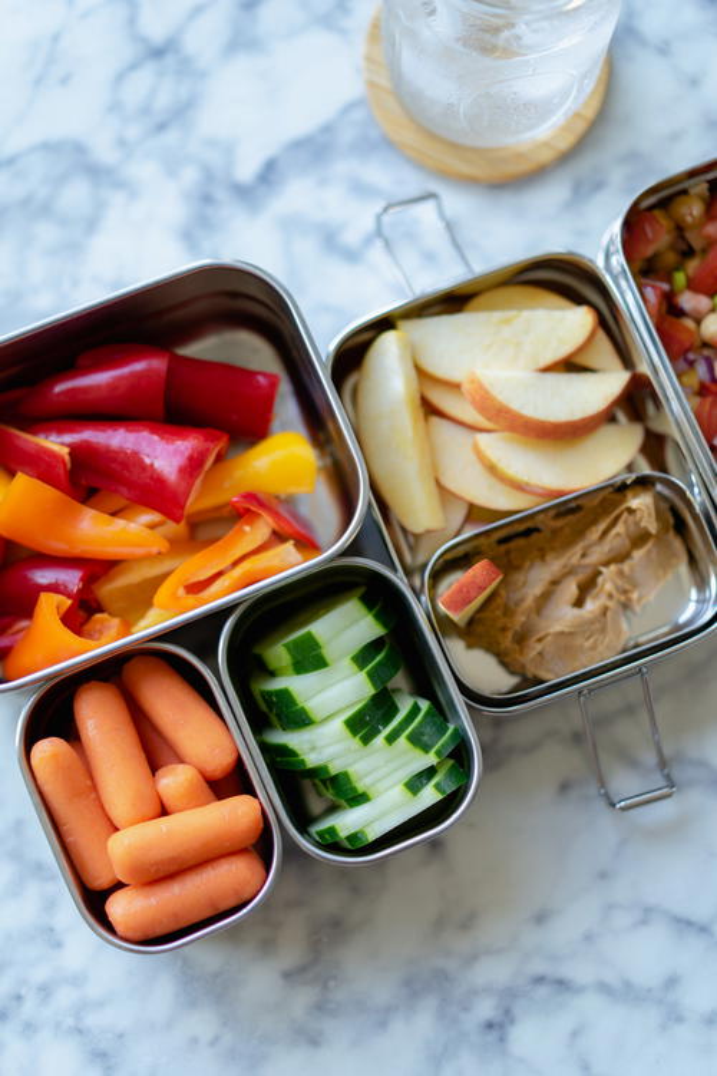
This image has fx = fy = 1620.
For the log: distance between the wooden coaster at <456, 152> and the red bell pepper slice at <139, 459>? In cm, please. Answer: 15.7
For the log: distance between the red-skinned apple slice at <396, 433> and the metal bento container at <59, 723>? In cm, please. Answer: 14.5
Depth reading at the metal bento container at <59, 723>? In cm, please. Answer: 52.7
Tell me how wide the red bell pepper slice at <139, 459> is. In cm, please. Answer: 2.5
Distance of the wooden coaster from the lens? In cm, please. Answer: 56.2
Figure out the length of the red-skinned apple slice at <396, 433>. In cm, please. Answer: 6.6
